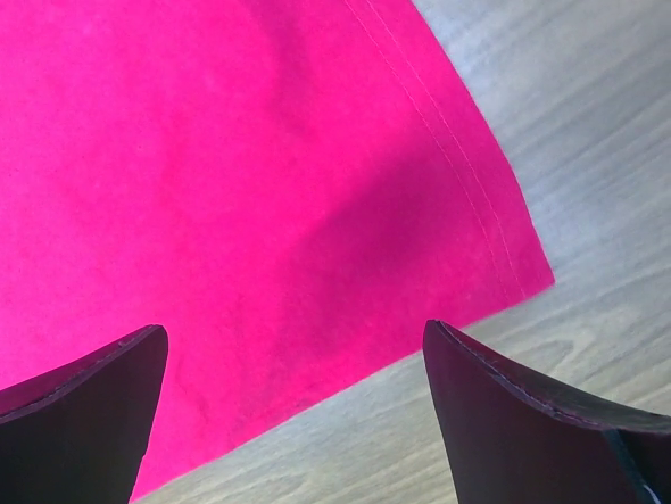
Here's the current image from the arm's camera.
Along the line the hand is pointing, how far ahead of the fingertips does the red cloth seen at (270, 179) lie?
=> 8.3 centimeters
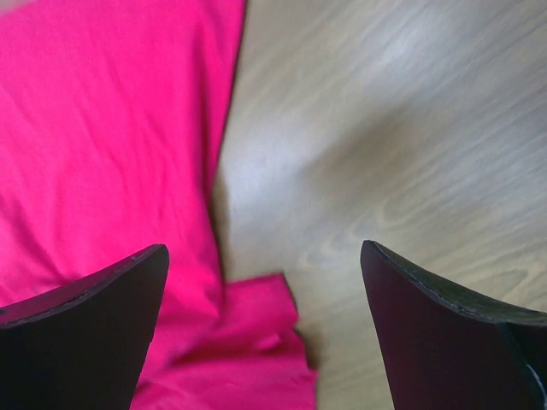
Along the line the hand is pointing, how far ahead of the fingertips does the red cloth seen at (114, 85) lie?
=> 15.9 centimeters
